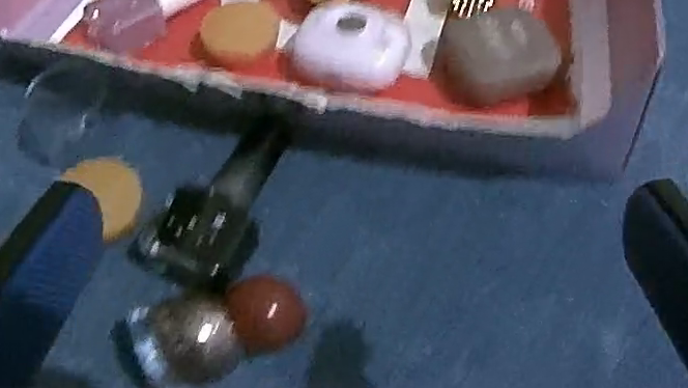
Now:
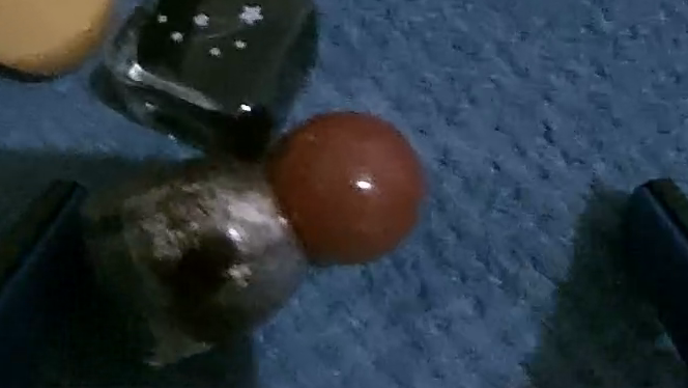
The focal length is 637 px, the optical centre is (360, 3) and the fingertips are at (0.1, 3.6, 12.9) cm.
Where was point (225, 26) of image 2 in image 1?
[205, 225]
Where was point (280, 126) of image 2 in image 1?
[233, 279]
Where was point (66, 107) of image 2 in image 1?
[113, 264]
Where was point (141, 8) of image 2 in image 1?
[159, 215]
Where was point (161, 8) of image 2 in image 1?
[170, 215]
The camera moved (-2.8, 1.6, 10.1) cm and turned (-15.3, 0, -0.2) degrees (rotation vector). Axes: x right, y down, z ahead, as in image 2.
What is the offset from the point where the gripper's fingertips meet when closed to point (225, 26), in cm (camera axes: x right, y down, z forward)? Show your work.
Match in image 1: (205, 225)
Lens distortion: too large to triangulate
Estimated depth ~ 11.8 cm
Right of the camera = (x - centre x) * depth / focal length = (225 - 360) * 11.8 / 637 = -2.5 cm
Down from the camera = (y - centre y) * depth / focal length = (26 - 3) * 11.8 / 637 = 0.4 cm
From the fingertips = (right, down, depth) - fingertips = (-2.5, 0.4, 11.8) - (0.1, 3.6, 12.9) = (-2.6, -3.2, -1.1) cm
If I closed now, would that point be between the fingertips? no
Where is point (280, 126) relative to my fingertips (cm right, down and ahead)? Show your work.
Match in image 1: (233, 279)
Lens distortion: too large to triangulate
Estimated depth ~ 11.9 cm
Right of the camera = (x - centre x) * depth / focal length = (280 - 360) * 11.9 / 637 = -1.5 cm
Down from the camera = (y - centre y) * depth / focal length = (126 - 3) * 11.9 / 637 = 2.3 cm
From the fingertips = (right, down, depth) - fingertips = (-1.5, 2.3, 11.9) - (0.1, 3.6, 12.9) = (-1.6, -1.3, -1.0) cm
If I closed now, would that point be between the fingertips? maybe
